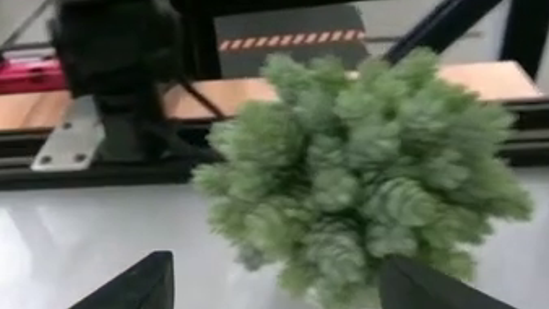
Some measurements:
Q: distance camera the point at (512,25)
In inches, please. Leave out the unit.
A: 53.5
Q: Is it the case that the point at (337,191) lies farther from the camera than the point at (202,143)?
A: No.
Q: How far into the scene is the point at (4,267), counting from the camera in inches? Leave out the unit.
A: 13.7
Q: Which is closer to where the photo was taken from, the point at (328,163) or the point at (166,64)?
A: point at (328,163)
